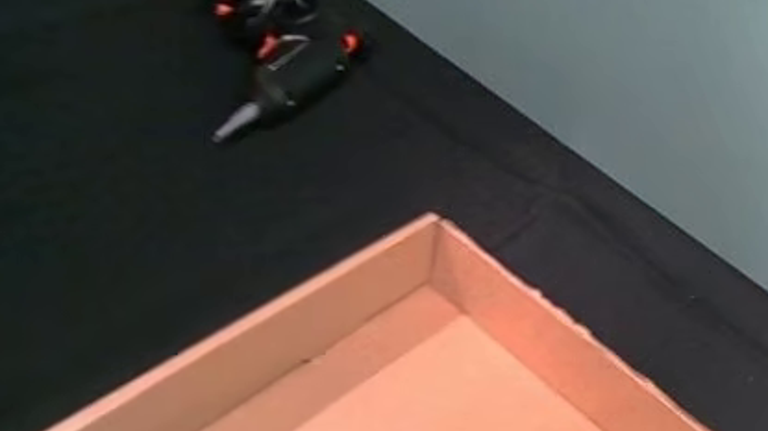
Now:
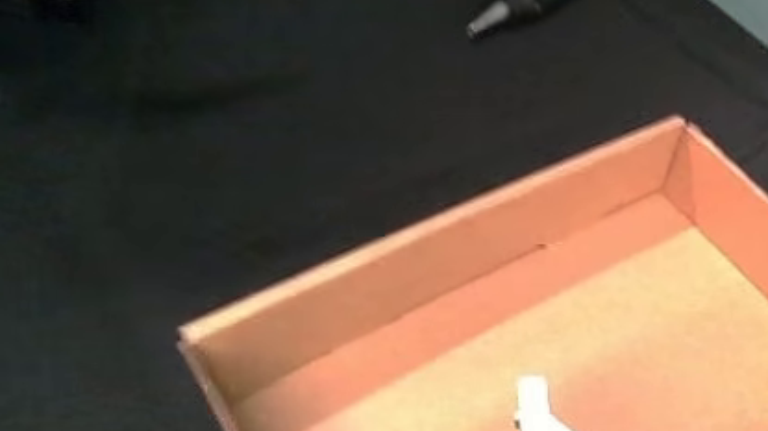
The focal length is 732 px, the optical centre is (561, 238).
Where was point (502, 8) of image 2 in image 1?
[251, 109]
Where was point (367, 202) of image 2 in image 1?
[105, 339]
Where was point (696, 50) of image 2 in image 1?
[460, 131]
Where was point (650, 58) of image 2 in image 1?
[414, 143]
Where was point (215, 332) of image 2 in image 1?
out of view
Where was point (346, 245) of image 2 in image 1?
[81, 392]
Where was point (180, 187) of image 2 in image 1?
out of view
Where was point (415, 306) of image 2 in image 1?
out of view
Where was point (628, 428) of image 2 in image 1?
out of view
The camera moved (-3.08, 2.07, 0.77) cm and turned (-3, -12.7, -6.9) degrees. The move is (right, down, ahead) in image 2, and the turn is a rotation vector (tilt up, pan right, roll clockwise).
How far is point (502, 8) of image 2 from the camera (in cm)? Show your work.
In image 1: (251, 109)
Lens distortion: small
Corrected for the turn = (251, 109) rotated by (3, 12.7, 6.9) degrees = (445, 53)
Parallax in x = 445 − 502 = -57 px
Pixels from centre = 445 − 561 = -116 px
Depth = (focal length × move right − pixels from centre × move ahead) / parallax = (732 × (-3.08) − (-116) × 0.77) / (-57) = (-2254.56 − (-89.32)) / (-57) = -2165.24 / (-57) = 38.0 cm
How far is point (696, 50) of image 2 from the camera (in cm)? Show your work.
In image 1: (460, 131)
Lens distortion: small
Corrected for the turn = (460, 131) rotated by (3, 12.7, 6.9) degrees = (639, 90)
Parallax in x = 639 − 696 = -57 px
Pixels from centre = 639 − 561 = 78 px
Depth = (focal length × move right − pixels from centre × move ahead) / parallax = (732 × (-3.08) − 78 × 0.77) / (-57) = (-2254.56 − 60.06) / (-57) = -2314.62 / (-57) = 40.6 cm
